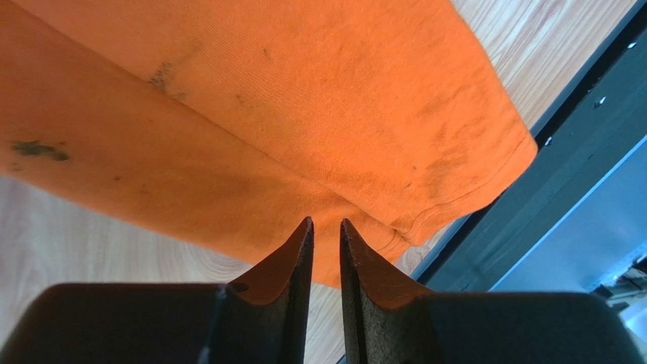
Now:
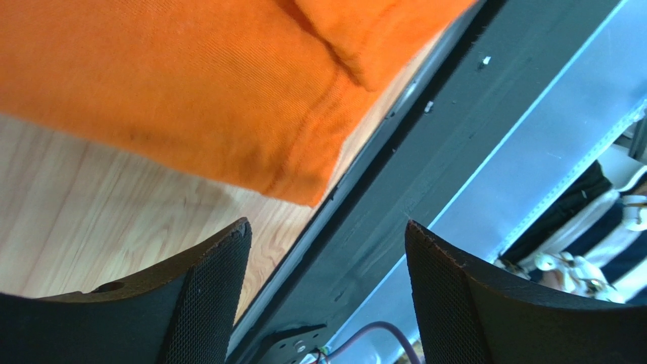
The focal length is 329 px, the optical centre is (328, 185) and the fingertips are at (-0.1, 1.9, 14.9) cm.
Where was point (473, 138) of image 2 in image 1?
[592, 158]
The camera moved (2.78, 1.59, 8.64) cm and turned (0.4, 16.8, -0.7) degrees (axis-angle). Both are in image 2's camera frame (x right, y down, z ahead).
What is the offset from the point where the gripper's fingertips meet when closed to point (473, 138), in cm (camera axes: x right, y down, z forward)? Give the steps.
In image 1: (592, 158)
Lens distortion: small
Without the rotation = (592, 158) rotated by (-0.4, -16.8, 0.7) degrees = (461, 167)
Shift in y = 167 - 138 = 29 px
Pixels from centre = 167 - 185 = -18 px
Depth = (focal length * move down - pixels from centre * move ahead) / shift = (329 * 1.59 - (-18) * 8.64) / 29 = (523.11 - (-155.52)) / 29 = 678.63 / 29 = 23.4 cm
Right of the camera = (x - centre x) * depth / focal length = (473 - 328) * 23.4 / 329 = 10.3 cm
Down from the camera = (y - centre y) * depth / focal length = (138 - 185) * 23.4 / 329 = -3.3 cm
From the fingertips = (right, down, depth) - fingertips = (10.3, -3.3, 23.4) - (-0.1, 1.9, 14.9) = (10.4, -5.2, 8.5) cm
Is that point where the fingertips would close? no
